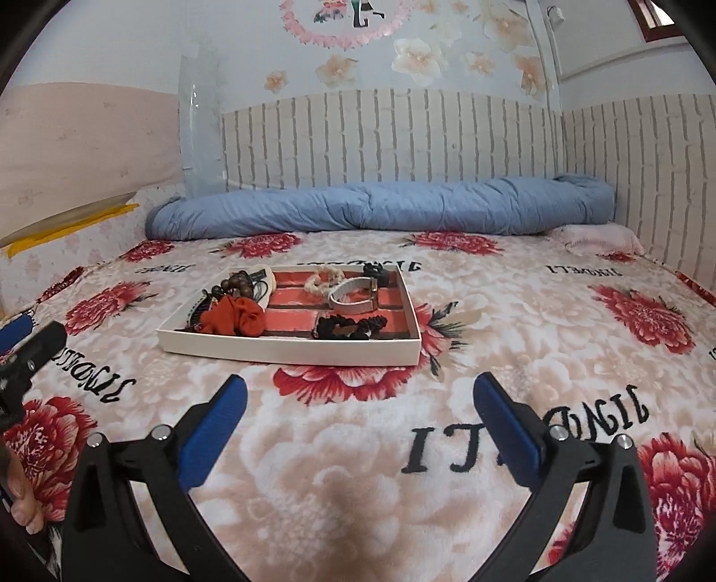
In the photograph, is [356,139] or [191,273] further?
[356,139]

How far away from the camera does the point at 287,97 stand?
109.3 cm

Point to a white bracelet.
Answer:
[354, 298]

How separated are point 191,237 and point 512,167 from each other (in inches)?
60.07

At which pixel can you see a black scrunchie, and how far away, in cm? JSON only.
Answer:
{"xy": [349, 329], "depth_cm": 33.6}

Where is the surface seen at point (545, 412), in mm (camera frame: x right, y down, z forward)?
(174, 111, 197)

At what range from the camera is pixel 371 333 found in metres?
0.342

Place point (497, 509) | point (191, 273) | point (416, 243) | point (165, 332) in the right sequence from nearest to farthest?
point (497, 509), point (165, 332), point (191, 273), point (416, 243)

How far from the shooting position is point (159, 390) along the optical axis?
24.0 cm

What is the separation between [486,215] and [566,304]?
1.727 ft

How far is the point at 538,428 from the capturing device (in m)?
0.065

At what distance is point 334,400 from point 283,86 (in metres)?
1.451

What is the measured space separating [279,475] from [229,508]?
4.9 cm

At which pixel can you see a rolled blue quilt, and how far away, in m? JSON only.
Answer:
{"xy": [385, 208], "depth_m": 0.878}

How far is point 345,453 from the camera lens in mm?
191

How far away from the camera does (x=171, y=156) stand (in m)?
1.065

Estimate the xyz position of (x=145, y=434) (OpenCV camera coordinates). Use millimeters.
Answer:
(-206, 136, 180)

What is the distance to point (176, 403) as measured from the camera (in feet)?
0.748

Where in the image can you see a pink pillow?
[600, 237]

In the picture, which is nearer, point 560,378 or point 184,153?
point 560,378

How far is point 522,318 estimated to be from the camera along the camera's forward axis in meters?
0.353

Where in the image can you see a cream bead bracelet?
(322, 279)

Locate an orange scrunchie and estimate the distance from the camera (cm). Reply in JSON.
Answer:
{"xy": [235, 317], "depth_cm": 31.4}
